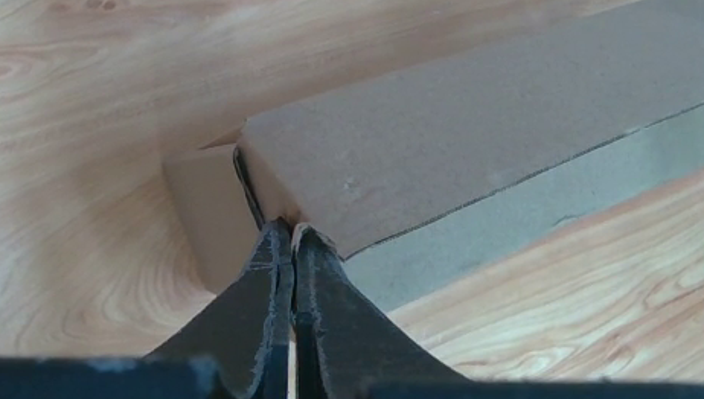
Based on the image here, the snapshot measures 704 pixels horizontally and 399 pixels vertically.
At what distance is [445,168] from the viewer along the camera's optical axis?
0.450 ft

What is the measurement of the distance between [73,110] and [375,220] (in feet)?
0.453

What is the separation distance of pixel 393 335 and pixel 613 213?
26.6cm

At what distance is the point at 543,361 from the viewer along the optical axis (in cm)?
30.7

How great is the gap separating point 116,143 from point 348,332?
16.1cm

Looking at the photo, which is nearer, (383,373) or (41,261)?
(383,373)

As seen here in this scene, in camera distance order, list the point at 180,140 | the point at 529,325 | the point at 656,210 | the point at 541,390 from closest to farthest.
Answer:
1. the point at 541,390
2. the point at 180,140
3. the point at 529,325
4. the point at 656,210

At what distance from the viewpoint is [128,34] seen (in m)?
0.223

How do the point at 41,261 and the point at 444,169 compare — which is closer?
the point at 444,169

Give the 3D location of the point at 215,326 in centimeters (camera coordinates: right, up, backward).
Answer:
(-1.8, -1.7, -8.8)

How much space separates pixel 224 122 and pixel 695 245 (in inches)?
10.03

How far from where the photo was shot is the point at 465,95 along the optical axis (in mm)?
160

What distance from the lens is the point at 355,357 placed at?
0.080 metres

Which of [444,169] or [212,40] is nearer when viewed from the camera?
[444,169]

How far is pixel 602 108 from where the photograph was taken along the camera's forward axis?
0.510 ft

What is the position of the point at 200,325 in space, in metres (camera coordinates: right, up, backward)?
(-0.021, -0.017, -0.089)

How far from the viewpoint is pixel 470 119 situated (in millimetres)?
152

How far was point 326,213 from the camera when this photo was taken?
0.127m

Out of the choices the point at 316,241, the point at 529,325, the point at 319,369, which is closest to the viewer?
the point at 319,369

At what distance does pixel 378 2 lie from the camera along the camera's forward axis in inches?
10.56

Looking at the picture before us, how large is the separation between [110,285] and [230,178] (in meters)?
0.084

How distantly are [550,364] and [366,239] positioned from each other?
219 mm

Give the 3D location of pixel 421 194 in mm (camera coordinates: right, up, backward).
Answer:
(13, 1, -131)
